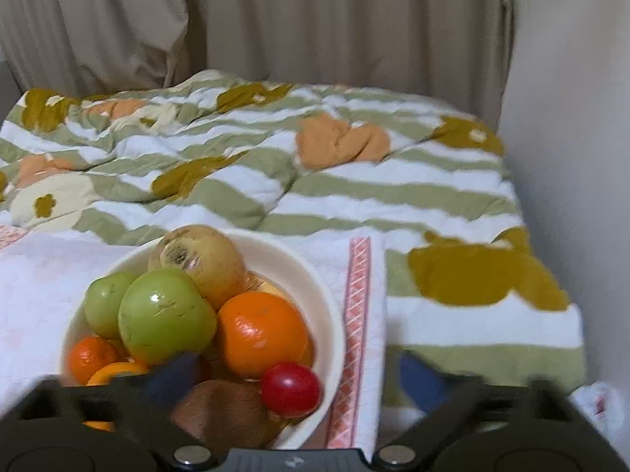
- Measured from the camera's view, what's the offset of the kiwi at (222, 418) from the small red fruit at (290, 388) in left/right, up/down and forward/back?
- left by 1.3 inches / down by 0.5 inches / back by 0.5 inches
- Is the small red fruit at (290, 388) less than 3.1 inches in width? (Y/N)
- Y
